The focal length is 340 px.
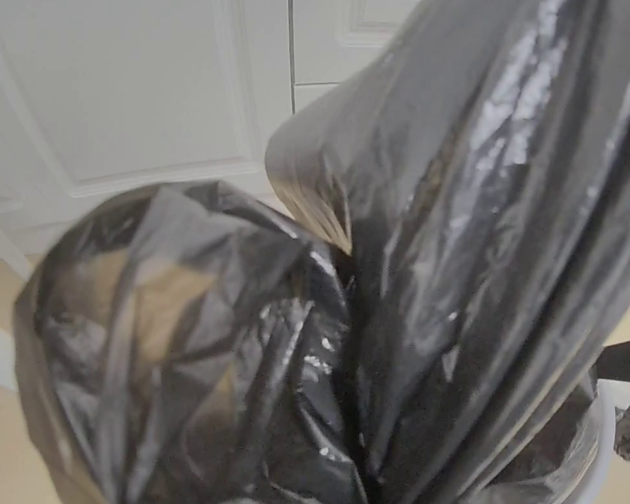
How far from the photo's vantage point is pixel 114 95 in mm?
356

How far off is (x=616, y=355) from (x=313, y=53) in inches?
15.45

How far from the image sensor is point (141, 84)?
1.153 feet

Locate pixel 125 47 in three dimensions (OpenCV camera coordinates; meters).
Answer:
(-0.213, -0.216, 0.311)

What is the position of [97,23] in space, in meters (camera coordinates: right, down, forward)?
(-0.237, -0.232, 0.283)

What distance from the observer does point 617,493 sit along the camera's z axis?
0.298 meters

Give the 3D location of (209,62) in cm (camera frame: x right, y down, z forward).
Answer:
(-12.4, -20.9, 34.4)

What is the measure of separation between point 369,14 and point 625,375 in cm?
39.2

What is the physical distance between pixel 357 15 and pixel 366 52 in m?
0.048

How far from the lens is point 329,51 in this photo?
34.8cm

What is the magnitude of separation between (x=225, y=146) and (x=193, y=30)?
0.533 ft

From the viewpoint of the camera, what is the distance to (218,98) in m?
0.384

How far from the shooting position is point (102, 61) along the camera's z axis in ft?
1.047

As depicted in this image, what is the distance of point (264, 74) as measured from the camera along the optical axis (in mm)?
365

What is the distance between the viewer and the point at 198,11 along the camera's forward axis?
295 millimetres

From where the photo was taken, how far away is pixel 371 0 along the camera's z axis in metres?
0.300
